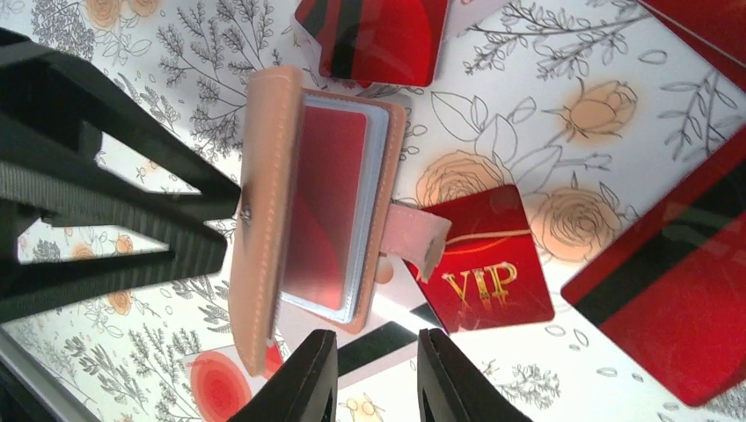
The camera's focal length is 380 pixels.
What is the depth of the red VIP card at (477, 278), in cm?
15.3
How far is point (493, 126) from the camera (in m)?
0.141
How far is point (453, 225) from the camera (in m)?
0.152
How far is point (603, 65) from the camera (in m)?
0.123
